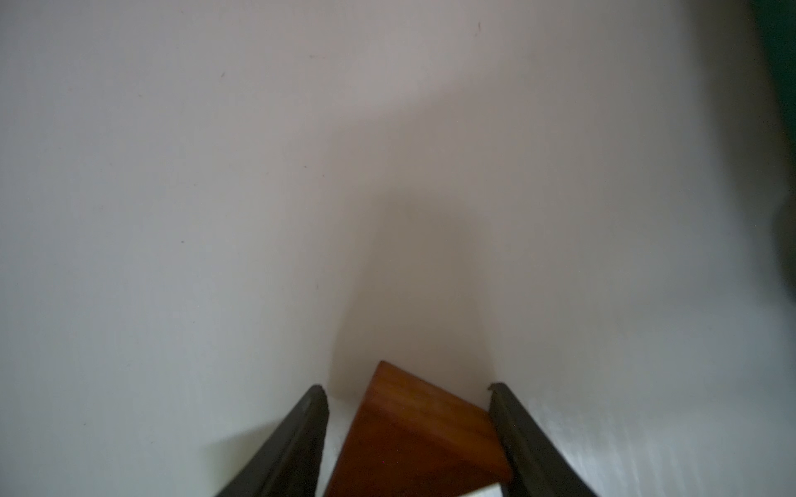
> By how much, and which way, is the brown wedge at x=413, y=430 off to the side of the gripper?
right 0.2 cm
